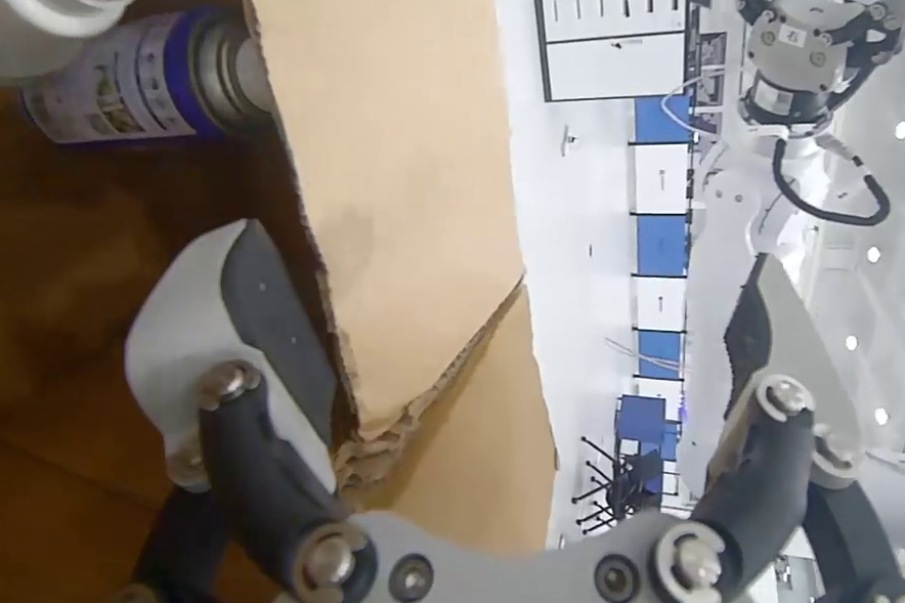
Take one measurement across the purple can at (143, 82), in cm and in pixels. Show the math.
Actual size ≈ 3.7 cm
Edges: (134, 22), (153, 139)
Size in pixels = √((153 − 134)² + (139 − 22)²) = 119 px
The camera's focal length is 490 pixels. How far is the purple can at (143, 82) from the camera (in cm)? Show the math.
Depth = focal length × actual size ÷ size in pixels = 490 × 3.7 ÷ 119 = 15.2 cm
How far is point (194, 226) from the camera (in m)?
0.23
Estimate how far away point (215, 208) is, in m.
0.23
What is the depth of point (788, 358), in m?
0.09
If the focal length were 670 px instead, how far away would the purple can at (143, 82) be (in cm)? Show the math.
Depth = focal length × actual size ÷ size in pixels = 670 × 3.7 ÷ 119 = 20.8 cm
